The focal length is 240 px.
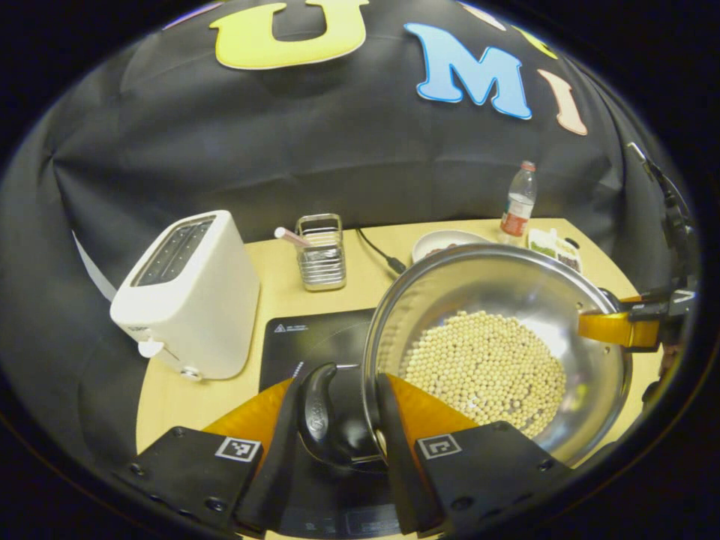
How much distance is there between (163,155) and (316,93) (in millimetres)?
333

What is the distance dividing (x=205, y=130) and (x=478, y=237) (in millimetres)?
622

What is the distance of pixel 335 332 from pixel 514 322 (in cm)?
21.9

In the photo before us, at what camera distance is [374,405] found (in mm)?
117

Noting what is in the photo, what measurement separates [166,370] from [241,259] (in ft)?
0.84

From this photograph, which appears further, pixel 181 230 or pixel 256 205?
pixel 256 205

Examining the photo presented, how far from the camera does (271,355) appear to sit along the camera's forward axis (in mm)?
255

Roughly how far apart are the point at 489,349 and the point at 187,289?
1.019ft

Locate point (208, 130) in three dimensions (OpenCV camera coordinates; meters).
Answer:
(-0.273, -0.302, 0.306)

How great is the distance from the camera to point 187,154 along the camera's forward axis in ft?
1.07

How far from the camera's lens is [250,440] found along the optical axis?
0.06 meters

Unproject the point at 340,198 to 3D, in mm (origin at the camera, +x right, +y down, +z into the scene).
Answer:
(-39, -178, 501)

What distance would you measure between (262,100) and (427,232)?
1.588ft

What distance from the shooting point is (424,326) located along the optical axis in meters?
0.23

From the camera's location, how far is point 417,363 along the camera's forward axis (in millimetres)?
204

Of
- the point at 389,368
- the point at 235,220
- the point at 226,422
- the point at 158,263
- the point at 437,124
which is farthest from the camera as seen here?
the point at 235,220

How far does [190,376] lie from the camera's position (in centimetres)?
21.9

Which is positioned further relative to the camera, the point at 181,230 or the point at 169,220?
the point at 169,220

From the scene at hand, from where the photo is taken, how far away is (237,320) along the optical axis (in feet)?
0.96

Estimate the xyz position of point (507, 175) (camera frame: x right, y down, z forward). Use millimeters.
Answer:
(409, -287, 515)

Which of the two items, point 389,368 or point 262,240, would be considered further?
point 262,240

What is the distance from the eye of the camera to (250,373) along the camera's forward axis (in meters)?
0.28

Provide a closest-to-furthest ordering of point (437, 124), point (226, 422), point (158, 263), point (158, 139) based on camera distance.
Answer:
point (226, 422), point (158, 263), point (158, 139), point (437, 124)
